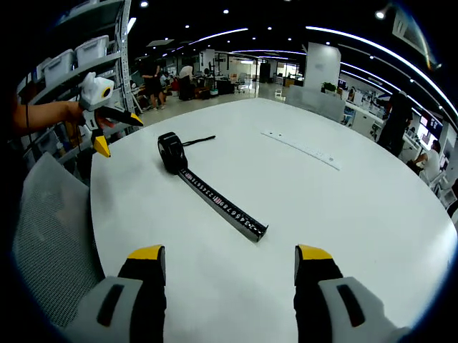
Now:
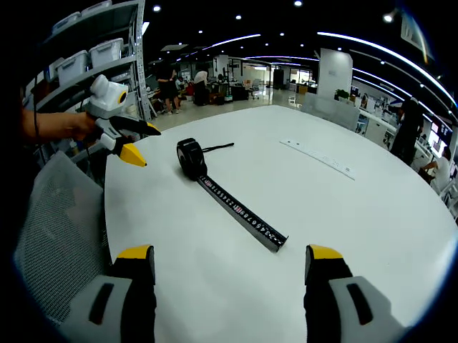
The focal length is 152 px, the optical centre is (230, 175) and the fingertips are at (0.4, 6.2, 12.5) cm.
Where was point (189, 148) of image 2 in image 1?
[169, 142]
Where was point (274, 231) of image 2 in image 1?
[254, 221]
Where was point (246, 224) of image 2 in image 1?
[226, 215]
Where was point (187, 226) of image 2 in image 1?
[169, 219]
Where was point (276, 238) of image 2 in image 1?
[256, 228]
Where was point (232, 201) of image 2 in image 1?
[211, 193]
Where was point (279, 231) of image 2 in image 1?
[258, 221]
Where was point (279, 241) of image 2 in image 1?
[259, 230]
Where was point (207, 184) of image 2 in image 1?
[187, 176]
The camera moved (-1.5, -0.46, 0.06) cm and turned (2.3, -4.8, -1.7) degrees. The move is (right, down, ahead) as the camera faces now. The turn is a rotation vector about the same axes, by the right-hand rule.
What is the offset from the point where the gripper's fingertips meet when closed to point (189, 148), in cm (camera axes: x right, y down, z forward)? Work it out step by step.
In image 1: (169, 142)
Lens distortion: small
With the camera's turn undone = (169, 142) rotated by (-2.3, 4.8, 1.7) degrees = (185, 148)
Parallax in x = 185 - 189 = -4 px, too small to triangulate
Depth by eye ≈ 32.8 cm
Right of the camera ≈ -9.1 cm
Down from the camera ≈ -6.2 cm
From the fingertips = (right, down, depth) - fingertips = (-9.1, -6.2, 32.8) - (0.4, 6.2, 12.5) = (-9.5, -12.4, 20.3) cm
Would closing now pinch that exact spot? no
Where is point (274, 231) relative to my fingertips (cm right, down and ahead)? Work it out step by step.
In image 1: (254, 221)
Lens distortion: small
With the camera's turn undone = (254, 221) rotated by (-2.3, 4.8, 1.7) degrees = (266, 229)
Parallax in x = 266 - 274 = -8 px, too small to triangulate
Depth by eye ≈ 22.6 cm
Right of the camera ≈ 7.1 cm
Down from the camera ≈ 9.1 cm
From the fingertips = (right, down, depth) - fingertips = (7.1, 9.1, 22.6) - (0.4, 6.2, 12.5) = (6.7, 2.9, 10.1) cm
Would closing now pinch that exact spot? no
